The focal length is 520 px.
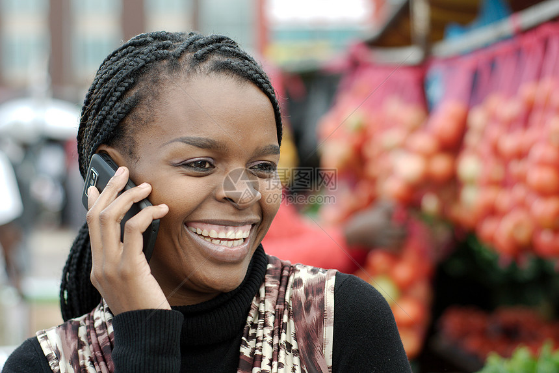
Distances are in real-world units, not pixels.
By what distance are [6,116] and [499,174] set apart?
6.56 metres

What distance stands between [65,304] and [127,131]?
567mm

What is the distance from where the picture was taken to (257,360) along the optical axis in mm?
1103

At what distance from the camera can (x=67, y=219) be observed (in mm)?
15852

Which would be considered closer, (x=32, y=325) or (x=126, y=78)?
(x=126, y=78)

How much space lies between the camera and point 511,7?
2582 millimetres

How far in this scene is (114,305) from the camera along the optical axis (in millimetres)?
1044

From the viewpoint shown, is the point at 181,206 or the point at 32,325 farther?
the point at 32,325

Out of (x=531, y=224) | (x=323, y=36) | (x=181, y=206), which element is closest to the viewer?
(x=181, y=206)

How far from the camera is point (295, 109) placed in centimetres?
488

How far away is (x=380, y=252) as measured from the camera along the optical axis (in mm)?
2844

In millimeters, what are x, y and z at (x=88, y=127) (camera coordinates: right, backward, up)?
(-448, -1228, 139)

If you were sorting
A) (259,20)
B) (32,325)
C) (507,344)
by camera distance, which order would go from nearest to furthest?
1. (507,344)
2. (32,325)
3. (259,20)

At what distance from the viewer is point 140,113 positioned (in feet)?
3.68

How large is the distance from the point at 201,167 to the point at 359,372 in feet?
1.80

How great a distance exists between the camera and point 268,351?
1.11 m

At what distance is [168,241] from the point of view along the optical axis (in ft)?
3.68

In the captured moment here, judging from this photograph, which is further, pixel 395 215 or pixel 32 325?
pixel 32 325

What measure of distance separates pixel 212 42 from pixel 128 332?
646 mm

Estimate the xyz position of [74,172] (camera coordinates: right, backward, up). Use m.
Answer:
(-4.83, -12.31, 0.34)

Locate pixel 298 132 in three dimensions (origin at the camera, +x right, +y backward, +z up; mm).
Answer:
(175, -4938, 510)

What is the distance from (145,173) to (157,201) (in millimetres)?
67

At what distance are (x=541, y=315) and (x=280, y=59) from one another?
305 inches
